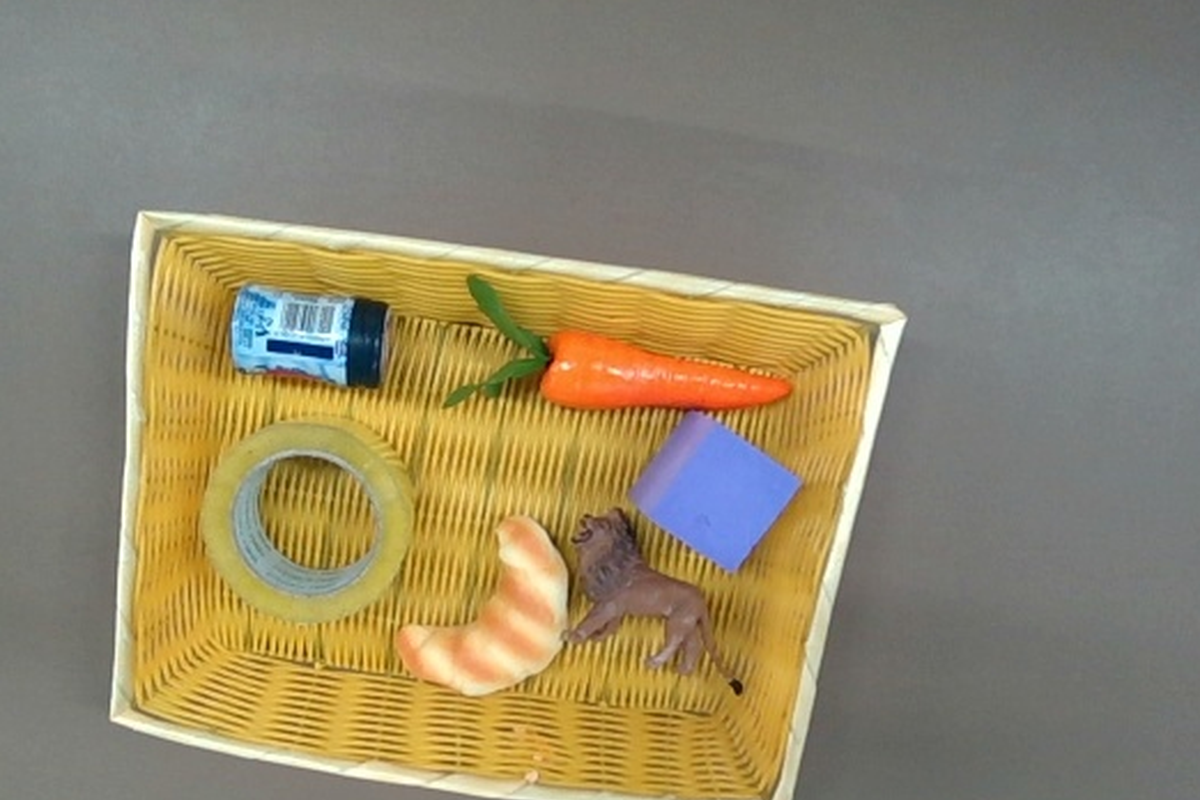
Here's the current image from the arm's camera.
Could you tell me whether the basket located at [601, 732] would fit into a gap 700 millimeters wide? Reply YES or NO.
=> YES
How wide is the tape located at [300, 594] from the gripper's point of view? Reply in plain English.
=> Maybe 114 millimeters.
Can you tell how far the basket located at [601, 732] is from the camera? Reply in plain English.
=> Roughly 542 millimeters.
